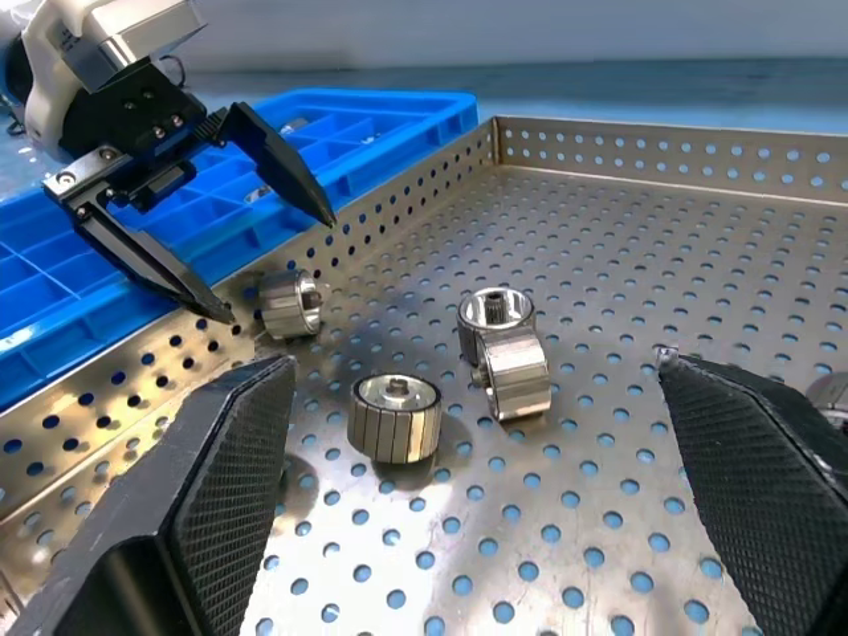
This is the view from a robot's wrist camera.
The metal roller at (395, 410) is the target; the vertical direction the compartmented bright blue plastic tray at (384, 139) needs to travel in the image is down.
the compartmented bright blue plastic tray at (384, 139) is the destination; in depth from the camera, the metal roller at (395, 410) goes farther
